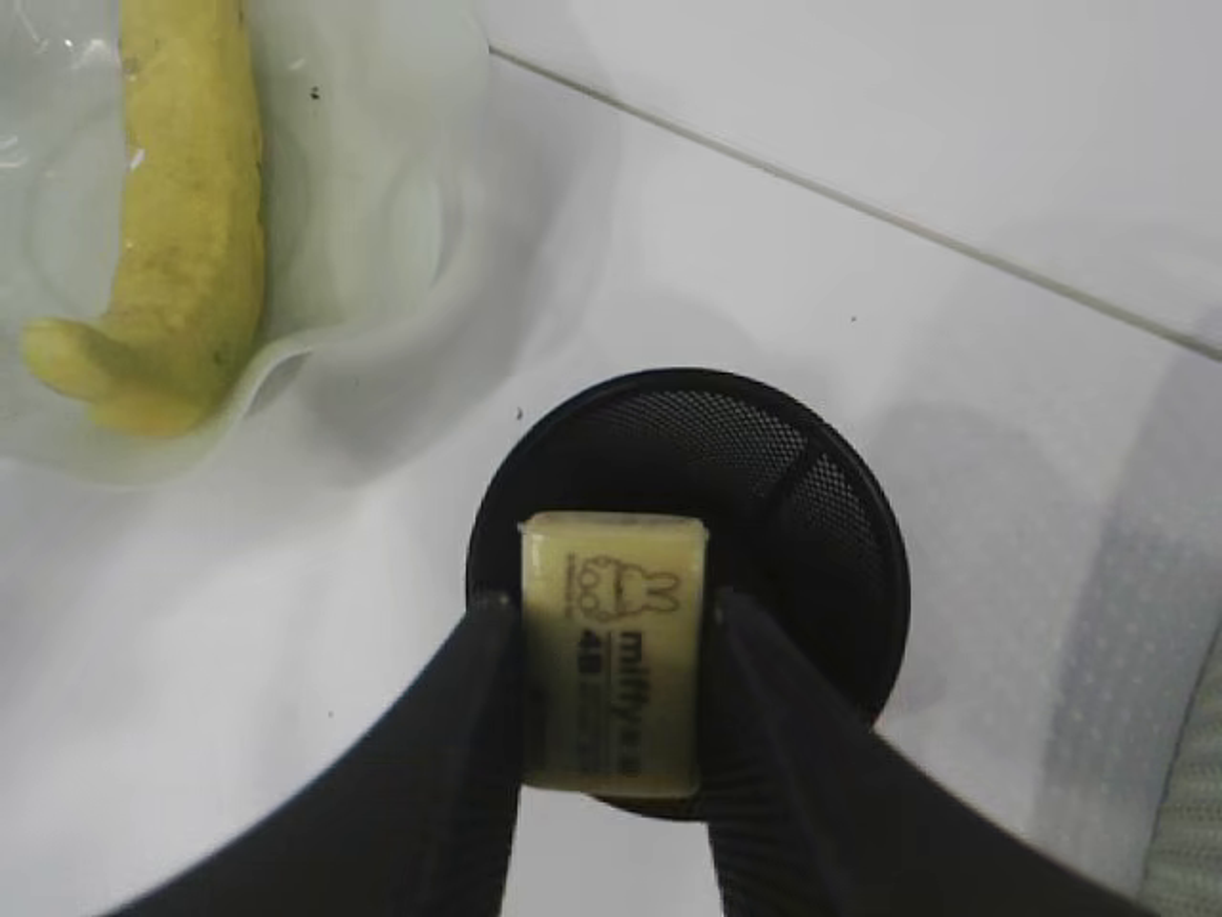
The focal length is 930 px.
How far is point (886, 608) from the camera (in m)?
0.17
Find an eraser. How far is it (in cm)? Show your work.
Pixel: (617, 648)
Edges: (527, 651), (697, 659)
Apparent span = √((697 − 527)² + (659 − 651)²) = 170 px
Physical span ≈ 2.0 cm
Distance from the camera = focal length × physical span ÷ apparent span = 930 × 2.0 ÷ 170 = 10.9 cm
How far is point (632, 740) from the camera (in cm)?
11.1
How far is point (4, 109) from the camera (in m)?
0.32
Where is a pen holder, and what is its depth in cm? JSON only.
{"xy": [802, 497], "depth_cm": 20.0}
